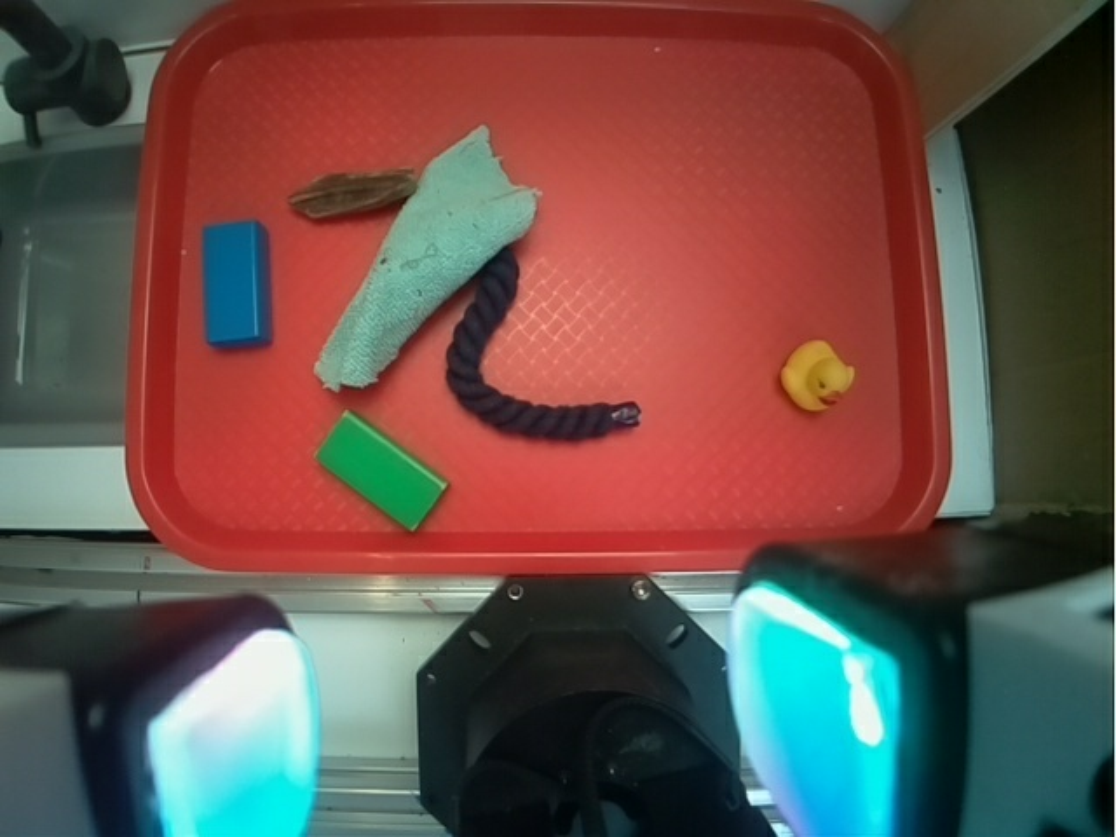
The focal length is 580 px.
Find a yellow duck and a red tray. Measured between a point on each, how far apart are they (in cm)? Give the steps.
Yellow duck: at (815, 374), depth ~ 29.2 cm
Red tray: at (698, 105), depth ~ 31.2 cm
Difference in the image plane ~ 16.1 cm
Depth difference = 31.2 - 29.2 = 2.0 cm
Total distance = sqrt(difference in the image plane**2 + depth difference**2) = sqrt(16.1**2 + 2.0**2) = 16.2 cm
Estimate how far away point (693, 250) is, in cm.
30.6
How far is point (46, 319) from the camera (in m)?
0.304
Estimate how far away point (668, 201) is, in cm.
30.8
